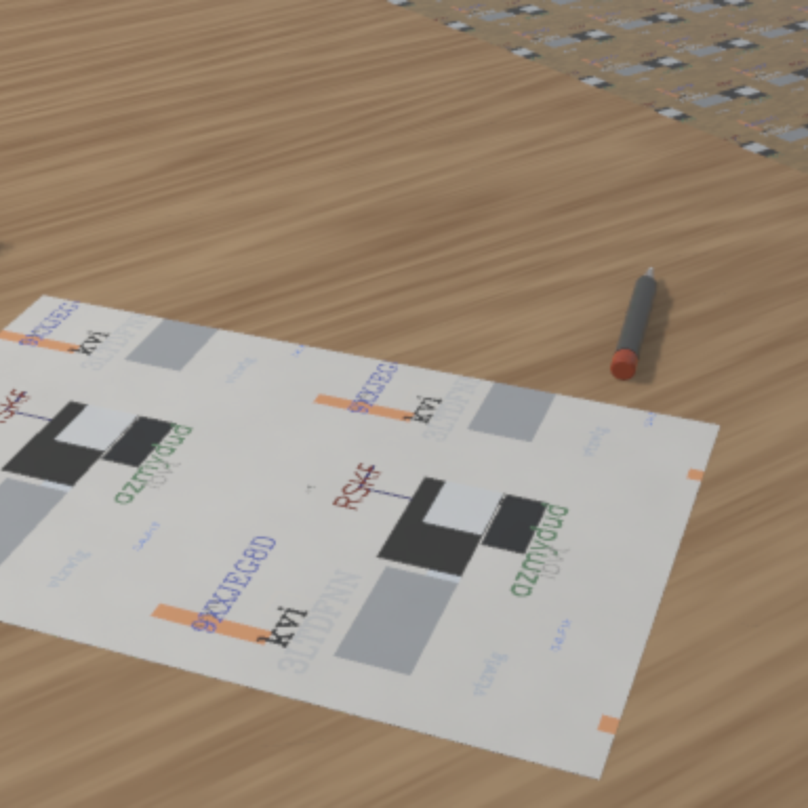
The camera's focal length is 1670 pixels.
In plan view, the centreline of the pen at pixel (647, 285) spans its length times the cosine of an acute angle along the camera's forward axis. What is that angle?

roughly 13 degrees

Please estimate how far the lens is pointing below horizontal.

roughly 31 degrees

